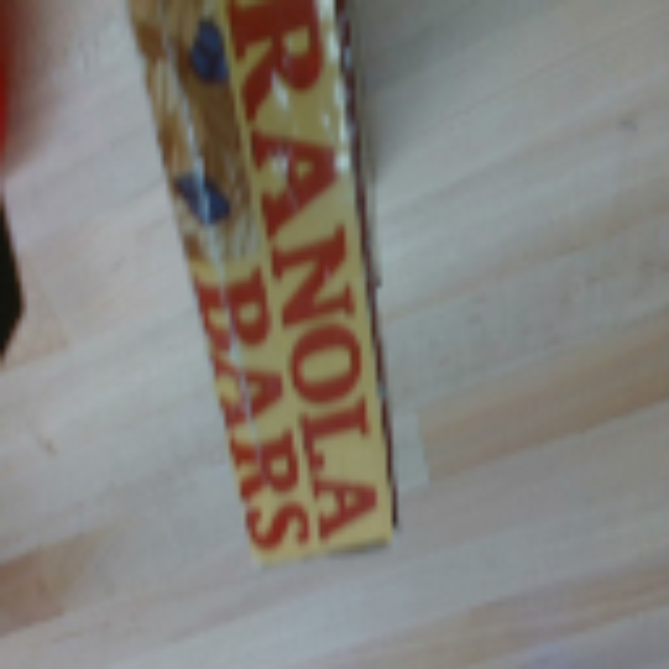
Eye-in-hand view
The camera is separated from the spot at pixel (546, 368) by 28.9 centimetres.
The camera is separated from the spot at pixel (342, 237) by 12.0 centimetres.
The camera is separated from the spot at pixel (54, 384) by 28.4 centimetres.
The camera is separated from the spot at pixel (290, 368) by 13.0 centimetres.
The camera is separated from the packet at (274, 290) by 12.3 centimetres.
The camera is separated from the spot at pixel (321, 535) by 14.8 centimetres.
